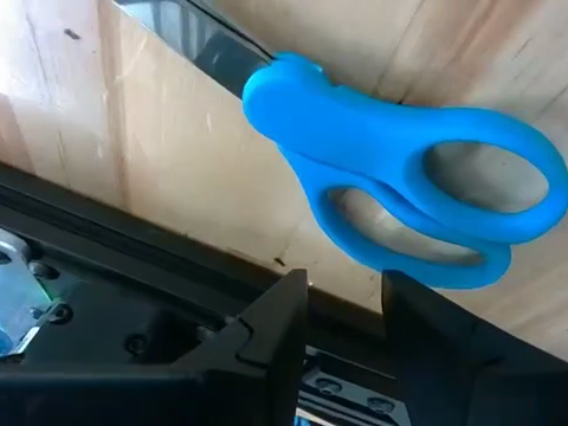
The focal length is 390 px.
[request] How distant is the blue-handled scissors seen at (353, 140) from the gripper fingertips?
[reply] It measures 2.0 inches.
